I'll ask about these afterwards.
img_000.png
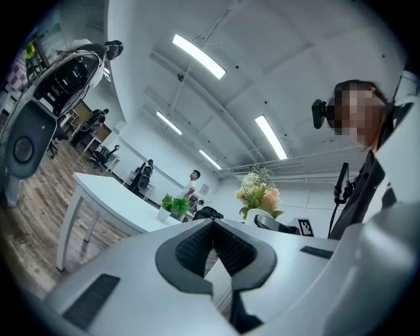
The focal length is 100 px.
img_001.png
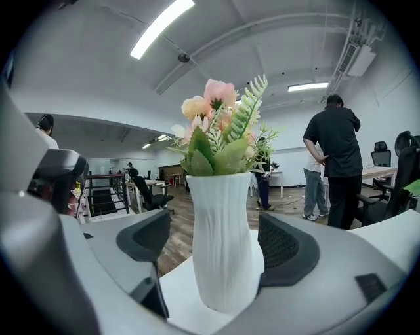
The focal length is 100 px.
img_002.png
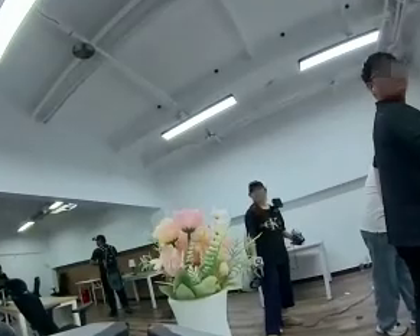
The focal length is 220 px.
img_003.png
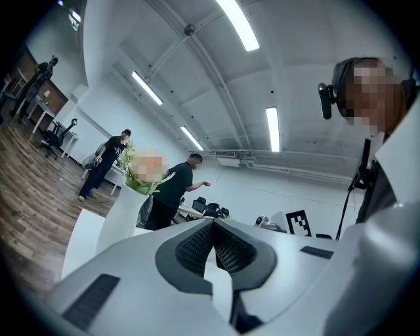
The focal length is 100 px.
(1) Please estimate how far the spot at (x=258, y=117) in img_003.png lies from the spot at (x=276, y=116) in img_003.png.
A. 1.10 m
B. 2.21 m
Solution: A.
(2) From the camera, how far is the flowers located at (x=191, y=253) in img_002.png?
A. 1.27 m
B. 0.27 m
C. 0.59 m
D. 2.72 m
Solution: B.
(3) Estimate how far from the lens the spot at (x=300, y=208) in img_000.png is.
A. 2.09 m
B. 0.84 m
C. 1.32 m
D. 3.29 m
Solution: A.
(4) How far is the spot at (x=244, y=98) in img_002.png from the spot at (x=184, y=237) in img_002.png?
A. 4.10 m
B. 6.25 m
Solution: A.
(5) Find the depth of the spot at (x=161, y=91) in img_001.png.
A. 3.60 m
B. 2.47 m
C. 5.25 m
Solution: B.
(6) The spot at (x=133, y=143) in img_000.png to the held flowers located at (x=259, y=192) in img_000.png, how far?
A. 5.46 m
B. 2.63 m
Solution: A.
